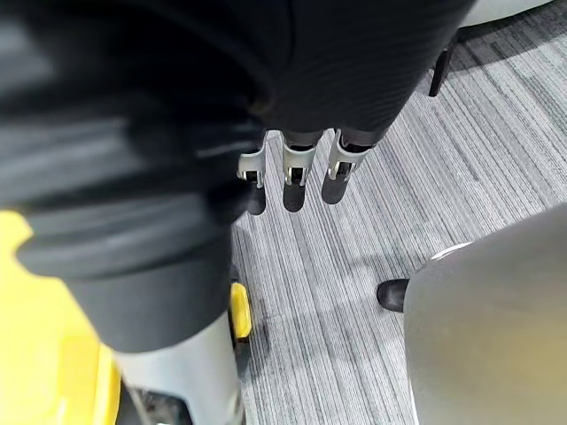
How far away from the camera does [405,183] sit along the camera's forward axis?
58.3cm

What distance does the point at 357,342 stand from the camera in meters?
0.520

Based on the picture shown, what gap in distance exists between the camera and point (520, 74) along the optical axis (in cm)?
56.9

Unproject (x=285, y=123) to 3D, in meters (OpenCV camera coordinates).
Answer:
(0.003, -0.028, 0.075)

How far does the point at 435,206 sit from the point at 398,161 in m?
0.129

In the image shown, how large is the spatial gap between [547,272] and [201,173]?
0.155m

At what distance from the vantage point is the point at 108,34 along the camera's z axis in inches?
1.73

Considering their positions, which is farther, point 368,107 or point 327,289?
point 327,289

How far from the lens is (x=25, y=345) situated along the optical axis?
0.765 ft

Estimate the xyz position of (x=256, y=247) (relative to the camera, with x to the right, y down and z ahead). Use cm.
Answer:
(-4.7, 6.1, 65.2)

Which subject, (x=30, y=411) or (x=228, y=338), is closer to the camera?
(x=228, y=338)

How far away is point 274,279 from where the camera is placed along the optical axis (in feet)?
2.011

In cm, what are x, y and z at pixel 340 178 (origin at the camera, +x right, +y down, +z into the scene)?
(3.7, -2.5, 15.0)

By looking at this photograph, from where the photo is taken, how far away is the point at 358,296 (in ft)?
1.786

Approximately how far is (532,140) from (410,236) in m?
0.308

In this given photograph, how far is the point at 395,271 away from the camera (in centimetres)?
53.6

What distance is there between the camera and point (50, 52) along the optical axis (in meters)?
0.039

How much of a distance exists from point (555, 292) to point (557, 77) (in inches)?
28.49

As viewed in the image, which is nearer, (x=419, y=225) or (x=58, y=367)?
(x=58, y=367)

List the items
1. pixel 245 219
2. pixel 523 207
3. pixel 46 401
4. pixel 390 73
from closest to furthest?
pixel 390 73
pixel 46 401
pixel 523 207
pixel 245 219

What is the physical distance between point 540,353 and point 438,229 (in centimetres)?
47.6

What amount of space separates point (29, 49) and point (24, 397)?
0.301 meters

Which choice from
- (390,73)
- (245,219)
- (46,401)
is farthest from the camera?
(245,219)
